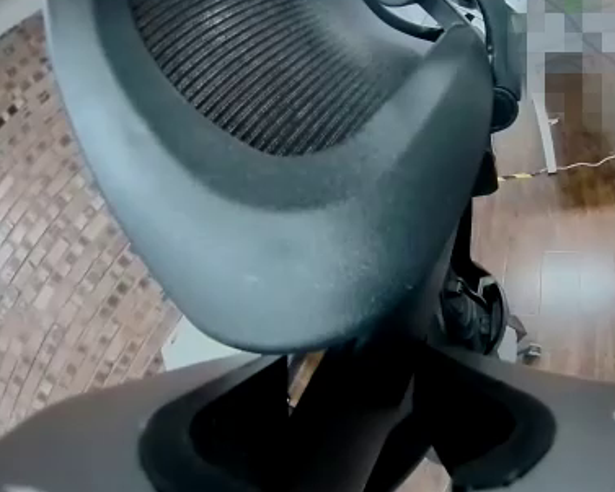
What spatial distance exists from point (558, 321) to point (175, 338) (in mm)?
1617

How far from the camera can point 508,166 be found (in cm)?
125.4

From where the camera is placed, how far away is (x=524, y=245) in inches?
36.51

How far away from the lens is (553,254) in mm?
788

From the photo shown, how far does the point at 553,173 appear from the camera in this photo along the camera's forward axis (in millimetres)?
973

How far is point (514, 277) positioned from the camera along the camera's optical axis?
2.918ft

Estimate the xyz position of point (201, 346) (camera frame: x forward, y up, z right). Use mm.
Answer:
(889, -376, -406)

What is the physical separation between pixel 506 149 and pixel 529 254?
3.187 feet

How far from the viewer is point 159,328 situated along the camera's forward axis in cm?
106.5

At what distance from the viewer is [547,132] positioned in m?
0.845

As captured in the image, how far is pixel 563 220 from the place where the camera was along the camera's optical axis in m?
0.816

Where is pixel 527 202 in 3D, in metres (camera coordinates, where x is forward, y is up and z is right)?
(1.022, 0.234, 1.217)

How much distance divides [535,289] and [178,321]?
64.40 inches

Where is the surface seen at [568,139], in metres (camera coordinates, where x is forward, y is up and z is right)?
(0.978, 0.708, 1.696)

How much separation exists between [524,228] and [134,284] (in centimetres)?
190.2

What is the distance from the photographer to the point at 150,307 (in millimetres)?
1050
